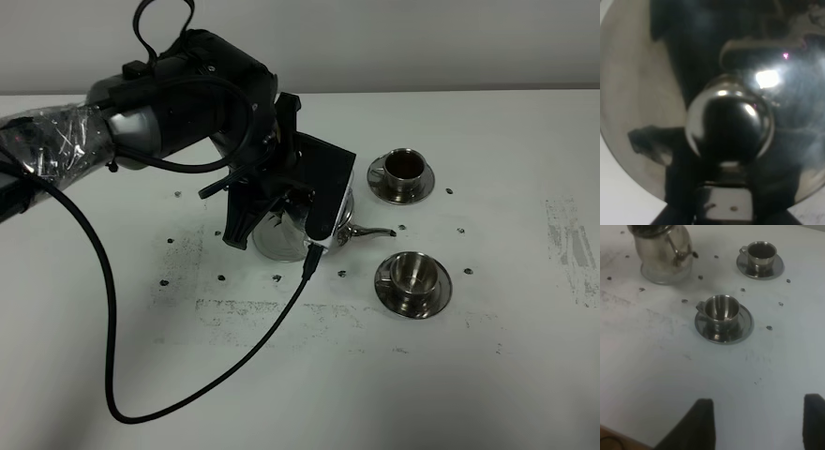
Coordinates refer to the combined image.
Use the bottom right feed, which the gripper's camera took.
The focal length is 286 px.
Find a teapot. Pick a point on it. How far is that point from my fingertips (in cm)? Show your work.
Where the fingertips would meet: at (755, 411), depth: about 12.0 cm
Teapot: at (664, 249), depth: about 46.0 cm
Forward = object depth - fingertip depth = 46.0 - 12.0 = 34.0 cm
Right of the fingertips: about -13.1 cm
Down from the fingertips: about -17.0 cm
Total distance = sqrt(forward^2 + right^2 + down^2) = sqrt(34.0^2 + (-13.1)^2 + (-17.0)^2) = 40.2 cm
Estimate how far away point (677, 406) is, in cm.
38.3
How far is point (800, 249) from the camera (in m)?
0.639
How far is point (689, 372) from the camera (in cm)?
41.8
